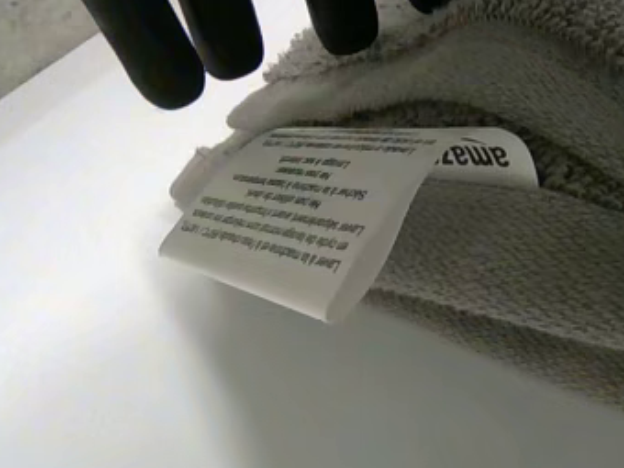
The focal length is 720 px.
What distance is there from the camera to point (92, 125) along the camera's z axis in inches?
15.67

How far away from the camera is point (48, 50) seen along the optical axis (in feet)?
1.89

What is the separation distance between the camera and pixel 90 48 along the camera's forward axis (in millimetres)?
551

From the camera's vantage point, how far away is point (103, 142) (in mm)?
369

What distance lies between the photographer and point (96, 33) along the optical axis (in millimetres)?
584

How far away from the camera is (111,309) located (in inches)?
9.99
